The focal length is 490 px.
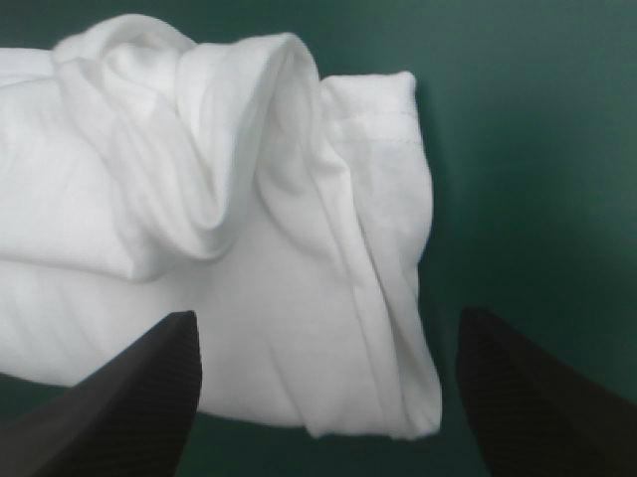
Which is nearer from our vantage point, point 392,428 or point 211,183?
point 211,183

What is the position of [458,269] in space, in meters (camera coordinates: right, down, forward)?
(0.043, 0.017, 0.150)

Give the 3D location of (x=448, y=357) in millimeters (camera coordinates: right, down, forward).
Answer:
(41, 45, 155)

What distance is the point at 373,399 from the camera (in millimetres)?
146

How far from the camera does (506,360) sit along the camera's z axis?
0.093 m

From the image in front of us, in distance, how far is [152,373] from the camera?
9.3cm

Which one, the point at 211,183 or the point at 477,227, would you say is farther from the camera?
the point at 477,227

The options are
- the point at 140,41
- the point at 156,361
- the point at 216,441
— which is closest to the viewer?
the point at 156,361

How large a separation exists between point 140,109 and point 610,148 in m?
0.121

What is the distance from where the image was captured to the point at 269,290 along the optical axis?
0.494 feet

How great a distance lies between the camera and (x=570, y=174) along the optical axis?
0.136 m

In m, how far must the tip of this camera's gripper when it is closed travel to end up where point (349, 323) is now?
0.023

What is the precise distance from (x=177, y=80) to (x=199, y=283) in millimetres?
66

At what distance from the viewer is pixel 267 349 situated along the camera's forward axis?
153 millimetres

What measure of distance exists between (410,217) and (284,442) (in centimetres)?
10.2

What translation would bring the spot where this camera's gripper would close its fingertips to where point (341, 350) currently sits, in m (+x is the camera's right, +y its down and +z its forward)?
(0.006, 0.008, 0.023)

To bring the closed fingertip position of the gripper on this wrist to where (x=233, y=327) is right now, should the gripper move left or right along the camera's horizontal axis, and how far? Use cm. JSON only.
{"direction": "left", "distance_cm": 2.8}

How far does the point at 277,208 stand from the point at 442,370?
7.4 centimetres

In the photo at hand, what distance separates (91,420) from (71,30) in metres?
0.167

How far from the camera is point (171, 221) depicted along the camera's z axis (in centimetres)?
11.5

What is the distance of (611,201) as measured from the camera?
0.133 metres

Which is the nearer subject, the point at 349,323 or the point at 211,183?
the point at 211,183

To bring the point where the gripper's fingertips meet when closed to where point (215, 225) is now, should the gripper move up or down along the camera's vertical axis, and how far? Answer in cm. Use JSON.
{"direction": "up", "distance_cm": 3.0}

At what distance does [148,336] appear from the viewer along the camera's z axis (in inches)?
4.10

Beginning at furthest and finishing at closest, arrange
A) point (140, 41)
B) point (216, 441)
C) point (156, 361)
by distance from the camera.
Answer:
point (216, 441) → point (140, 41) → point (156, 361)

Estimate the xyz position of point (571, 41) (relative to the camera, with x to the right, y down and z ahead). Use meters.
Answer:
(0.068, -0.047, 0.133)
